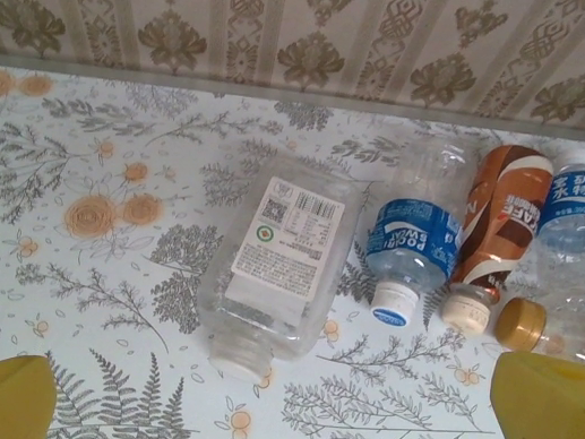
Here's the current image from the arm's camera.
> If this photo were mirrored horizontally, which would appear on the left, the white-labelled bottle at (277, 264) or the blue-labelled bottle at (410, 250)?
the blue-labelled bottle
> Which side should I shove the blue-labelled bottle at (410, 250) from, right or left, so it slides out of the frame across the closer side edge?
left
